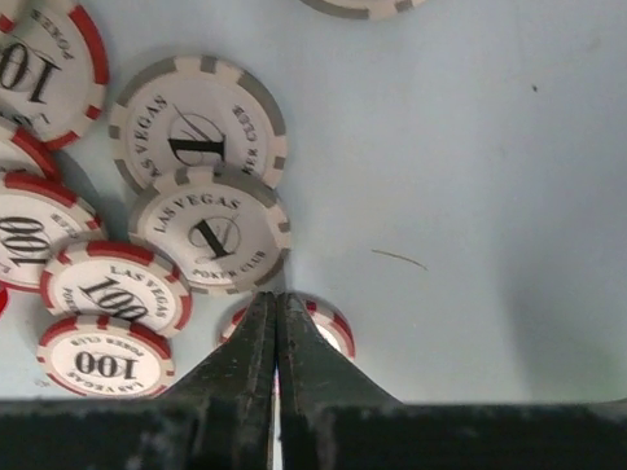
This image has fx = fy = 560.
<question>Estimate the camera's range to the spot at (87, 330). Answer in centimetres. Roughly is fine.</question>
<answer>15 centimetres</answer>
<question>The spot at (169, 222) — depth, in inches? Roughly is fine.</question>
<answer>5 inches</answer>
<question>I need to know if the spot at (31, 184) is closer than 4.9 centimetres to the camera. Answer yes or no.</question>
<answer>no</answer>
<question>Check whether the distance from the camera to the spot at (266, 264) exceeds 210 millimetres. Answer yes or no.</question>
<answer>no</answer>
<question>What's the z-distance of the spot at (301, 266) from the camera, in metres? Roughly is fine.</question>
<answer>0.15 metres</answer>
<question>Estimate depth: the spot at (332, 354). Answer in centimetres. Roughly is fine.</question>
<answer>10 centimetres</answer>
